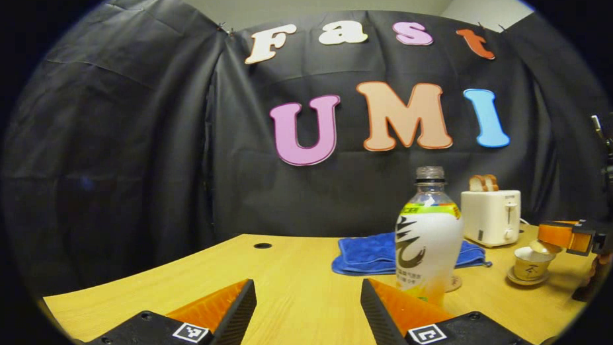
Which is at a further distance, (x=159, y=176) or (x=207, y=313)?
(x=159, y=176)

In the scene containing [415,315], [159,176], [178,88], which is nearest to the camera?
[415,315]

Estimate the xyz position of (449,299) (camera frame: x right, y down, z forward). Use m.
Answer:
(0.214, 0.209, 0.207)

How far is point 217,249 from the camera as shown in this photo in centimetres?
54.4

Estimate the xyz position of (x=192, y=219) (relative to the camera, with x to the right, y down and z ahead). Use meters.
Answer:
(-0.423, 0.186, 0.687)

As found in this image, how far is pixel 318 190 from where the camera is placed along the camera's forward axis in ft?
2.61

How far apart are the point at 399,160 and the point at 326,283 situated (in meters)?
0.56

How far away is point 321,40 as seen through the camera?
0.84 metres

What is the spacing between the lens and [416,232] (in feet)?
0.50

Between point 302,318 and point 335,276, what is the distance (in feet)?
0.50

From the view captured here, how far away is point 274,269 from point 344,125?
614 mm

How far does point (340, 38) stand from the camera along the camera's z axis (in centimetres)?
81.6

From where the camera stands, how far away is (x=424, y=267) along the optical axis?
14.6 cm

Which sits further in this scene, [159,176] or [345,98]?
[345,98]

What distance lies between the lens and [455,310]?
0.17m

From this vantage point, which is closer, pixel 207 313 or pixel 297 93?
pixel 207 313

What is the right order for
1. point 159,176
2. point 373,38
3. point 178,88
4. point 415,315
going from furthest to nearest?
point 373,38
point 178,88
point 159,176
point 415,315

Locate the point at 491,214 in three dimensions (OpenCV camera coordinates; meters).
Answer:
(0.481, 0.111, 0.385)

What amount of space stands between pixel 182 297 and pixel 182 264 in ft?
0.59

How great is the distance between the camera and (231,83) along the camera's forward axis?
889 millimetres

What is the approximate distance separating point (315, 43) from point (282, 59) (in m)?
0.18

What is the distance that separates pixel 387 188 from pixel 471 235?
0.36m

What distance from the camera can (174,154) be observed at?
0.66 meters
